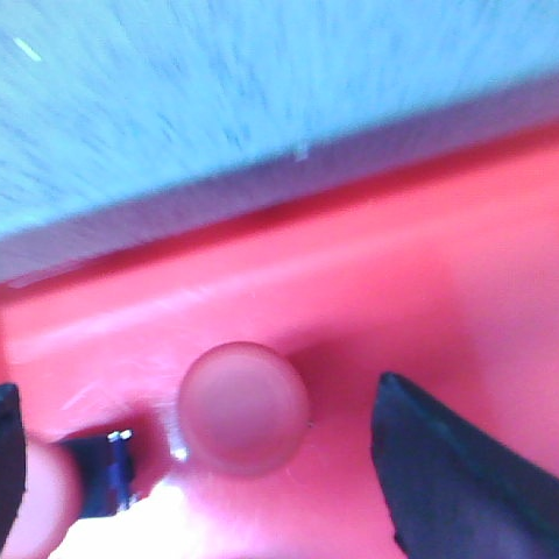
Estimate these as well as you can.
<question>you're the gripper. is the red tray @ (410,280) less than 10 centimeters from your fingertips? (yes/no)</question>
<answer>No</answer>
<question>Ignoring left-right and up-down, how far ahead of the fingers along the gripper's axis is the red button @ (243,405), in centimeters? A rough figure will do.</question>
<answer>Approximately 4 centimeters</answer>
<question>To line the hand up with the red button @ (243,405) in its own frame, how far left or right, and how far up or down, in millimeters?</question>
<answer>Right 11 millimeters; down 24 millimeters</answer>
